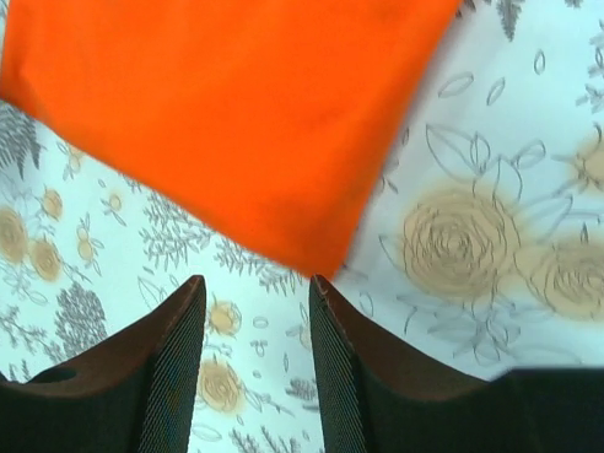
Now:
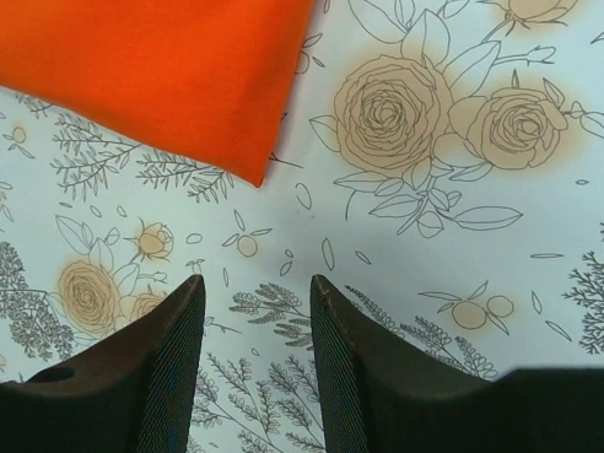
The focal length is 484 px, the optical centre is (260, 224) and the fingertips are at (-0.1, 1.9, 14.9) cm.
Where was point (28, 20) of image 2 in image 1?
[135, 118]
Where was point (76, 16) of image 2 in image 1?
[177, 121]
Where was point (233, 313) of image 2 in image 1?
[289, 397]
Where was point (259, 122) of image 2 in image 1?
[332, 231]
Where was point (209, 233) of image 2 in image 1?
[275, 321]
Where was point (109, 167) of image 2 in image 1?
[191, 246]
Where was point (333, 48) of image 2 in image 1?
[408, 177]
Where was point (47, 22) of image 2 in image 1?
[151, 123]
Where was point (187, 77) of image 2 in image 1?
[269, 189]
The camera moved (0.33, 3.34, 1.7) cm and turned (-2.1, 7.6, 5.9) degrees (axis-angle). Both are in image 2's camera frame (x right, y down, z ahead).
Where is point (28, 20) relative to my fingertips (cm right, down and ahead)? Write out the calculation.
Same point in image 1: (135, 118)
Lens distortion: small
Without the rotation = (135, 118) rotated by (2.1, -7.6, -5.9) degrees = (50, 111)
Parallax in y = 111 − 20 = 91 px
Pixels from centre = 111 − 224 = -113 px
Depth = (focal length × move down − pixels from centre × move ahead) ÷ parallax = (484 × 3.34 − (-113) × 1.7) ÷ 91 = (1616.56 − (-192.1)) ÷ 91 = 1808.66 ÷ 91 = 19.9 cm
Right of the camera ≈ -9.7 cm
Down from the camera ≈ -8.5 cm
Offset = (right, down, depth) − fingertips = (-9.7, -8.5, 19.9) − (-0.1, 1.9, 14.9) = (-9.6, -10.4, 5.0) cm
Would the fingertips close on that exact spot? no
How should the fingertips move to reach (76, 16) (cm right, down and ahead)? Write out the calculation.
Same point in image 1: (177, 121)
Lens distortion: small
Without the rotation = (177, 121) rotated by (2.1, -7.6, -5.9) degrees = (96, 111)
Parallax in y = 111 − 16 = 95 px
Pixels from centre = 111 − 224 = -113 px
Depth = (focal length × move down − pixels from centre × move ahead) ÷ parallax = (484 × 3.34 − (-113) × 1.7) ÷ 95 = (1616.56 − (-192.1)) ÷ 95 = 1808.66 ÷ 95 = 19.0 cm
Right of the camera = (x − centre x) × depth ÷ focal length = (76 − 260) × 19.0 ÷ 484 = -7.2 cm
Down from the camera = (y − centre y) × depth ÷ focal length = (16 − 224) × 19.0 ÷ 484 = -8.2 cm
Offset = (right, down, depth) − fingertips = (-7.2, -8.2, 19.0) − (-0.1, 1.9, 14.9) = (-7.1, -10.1, 4.1) cm
Would the fingertips close on that exact spot? no
